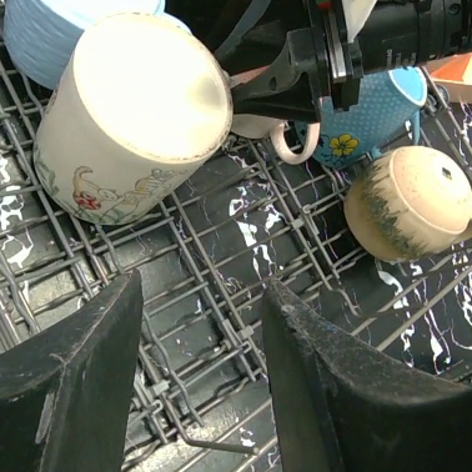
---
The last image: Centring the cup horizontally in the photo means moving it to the right.
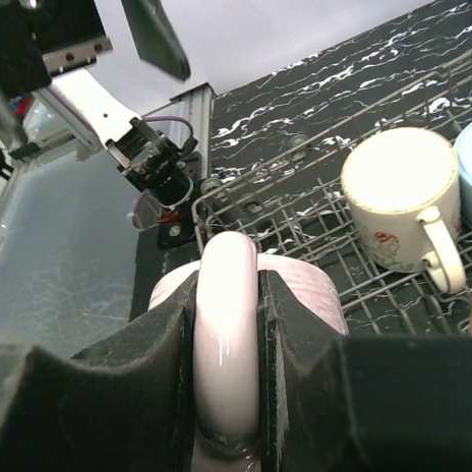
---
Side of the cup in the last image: right.
